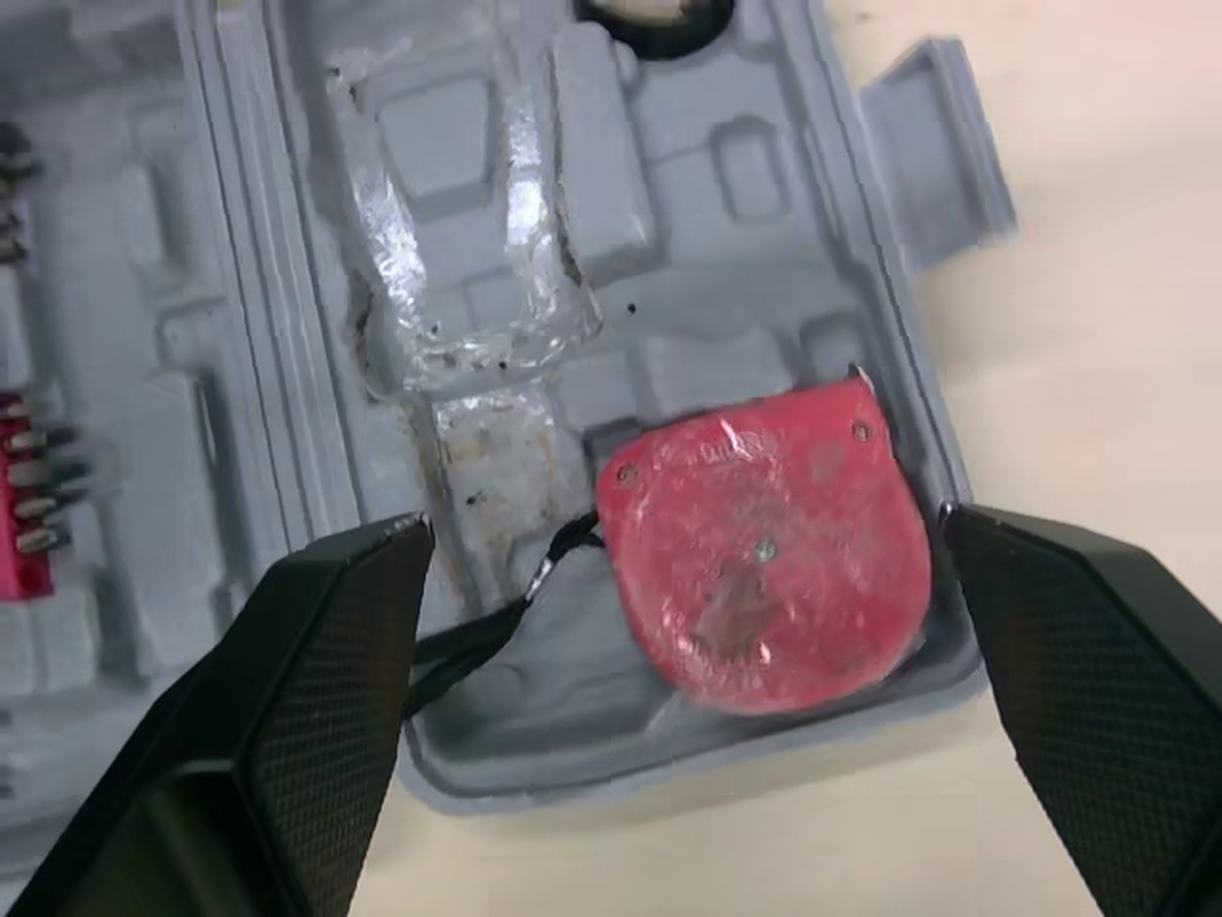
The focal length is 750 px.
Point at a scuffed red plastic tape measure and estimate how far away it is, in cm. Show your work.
Position in the image: (766, 530)
Opposite edges: (624, 598), (920, 515)
Apparent span = sqrt((920 - 624)**2 + (598 - 515)**2) = 307 px
True span ~ 5.9 cm
Distance from the camera = focal length * true span / apparent span = 750 * 5.9 / 307 = 14.4 cm
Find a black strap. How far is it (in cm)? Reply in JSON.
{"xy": [464, 648], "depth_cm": 14.7}
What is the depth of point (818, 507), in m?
0.14
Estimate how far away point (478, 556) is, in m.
0.17
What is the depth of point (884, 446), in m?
0.15
